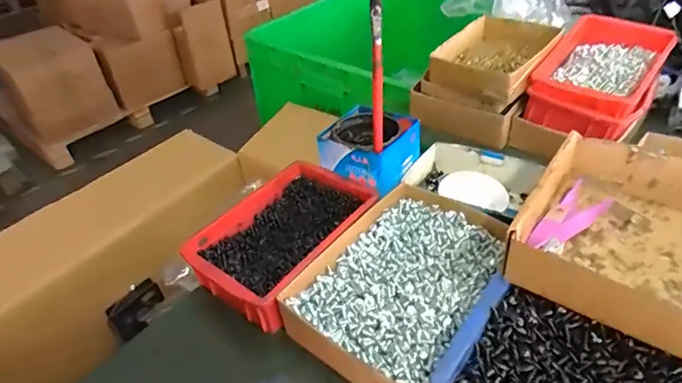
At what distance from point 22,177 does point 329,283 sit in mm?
2348

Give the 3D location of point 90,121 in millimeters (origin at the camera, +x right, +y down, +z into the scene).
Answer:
(-1333, -372, 2417)

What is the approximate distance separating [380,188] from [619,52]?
0.447 m

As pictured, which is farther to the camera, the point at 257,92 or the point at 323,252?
the point at 257,92

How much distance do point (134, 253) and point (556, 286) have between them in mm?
909

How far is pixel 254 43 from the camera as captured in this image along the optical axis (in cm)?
122.0

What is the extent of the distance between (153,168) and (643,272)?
886 millimetres

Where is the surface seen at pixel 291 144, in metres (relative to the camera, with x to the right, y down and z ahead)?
(-0.107, -0.101, 0.979)

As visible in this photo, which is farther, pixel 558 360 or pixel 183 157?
pixel 183 157

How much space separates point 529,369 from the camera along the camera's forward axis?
1.123ft

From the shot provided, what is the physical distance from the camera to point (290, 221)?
0.549 m

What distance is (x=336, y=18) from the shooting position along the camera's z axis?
1421 millimetres

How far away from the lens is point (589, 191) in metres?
0.459

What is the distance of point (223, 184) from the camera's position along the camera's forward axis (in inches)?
38.20

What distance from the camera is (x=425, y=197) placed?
530mm

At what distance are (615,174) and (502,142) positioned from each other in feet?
0.810

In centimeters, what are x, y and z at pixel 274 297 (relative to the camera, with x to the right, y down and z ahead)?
(-6.2, 9.7, 42.0)

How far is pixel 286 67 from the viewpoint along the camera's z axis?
1101 mm

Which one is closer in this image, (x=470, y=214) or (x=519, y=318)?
(x=519, y=318)

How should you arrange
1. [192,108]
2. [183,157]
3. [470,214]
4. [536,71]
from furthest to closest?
[192,108], [183,157], [536,71], [470,214]

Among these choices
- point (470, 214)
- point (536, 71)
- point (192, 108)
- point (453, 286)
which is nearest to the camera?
point (453, 286)

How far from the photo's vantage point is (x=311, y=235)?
518 millimetres

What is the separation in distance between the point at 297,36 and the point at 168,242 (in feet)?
2.423
